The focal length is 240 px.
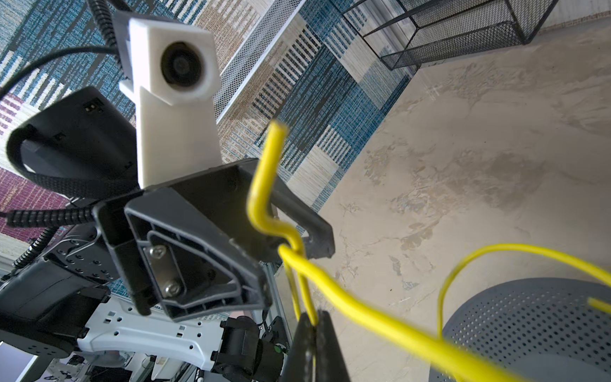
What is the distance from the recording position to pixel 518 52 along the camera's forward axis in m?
0.429

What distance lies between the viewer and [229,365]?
1.299ft

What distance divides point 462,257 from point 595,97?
257 millimetres

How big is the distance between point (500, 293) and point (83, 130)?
361mm

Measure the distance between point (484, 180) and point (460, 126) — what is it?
139 millimetres

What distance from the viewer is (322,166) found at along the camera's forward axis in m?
0.746

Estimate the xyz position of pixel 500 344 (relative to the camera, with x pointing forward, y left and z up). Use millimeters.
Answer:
(198, -168, -124)

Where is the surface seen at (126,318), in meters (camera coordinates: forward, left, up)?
(0.376, 0.275, -0.184)

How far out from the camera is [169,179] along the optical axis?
0.470ft

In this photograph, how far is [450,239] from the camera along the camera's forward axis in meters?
0.348

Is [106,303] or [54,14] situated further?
[54,14]

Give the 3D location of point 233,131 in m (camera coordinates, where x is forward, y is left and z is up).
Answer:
(0.645, 0.192, 0.148)

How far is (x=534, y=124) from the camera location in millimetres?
337

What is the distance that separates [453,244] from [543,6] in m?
0.350

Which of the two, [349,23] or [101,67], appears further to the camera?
[349,23]

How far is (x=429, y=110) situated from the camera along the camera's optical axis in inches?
21.30

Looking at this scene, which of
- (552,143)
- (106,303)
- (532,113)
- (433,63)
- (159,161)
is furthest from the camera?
(433,63)

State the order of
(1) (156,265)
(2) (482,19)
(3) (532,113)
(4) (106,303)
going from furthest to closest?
(2) (482,19) > (4) (106,303) > (3) (532,113) > (1) (156,265)

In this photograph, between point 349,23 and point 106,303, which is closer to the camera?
point 106,303

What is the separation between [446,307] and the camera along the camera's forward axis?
1.007 ft

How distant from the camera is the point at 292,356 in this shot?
7.0cm

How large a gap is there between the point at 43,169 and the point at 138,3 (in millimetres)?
537

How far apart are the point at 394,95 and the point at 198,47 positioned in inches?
29.41
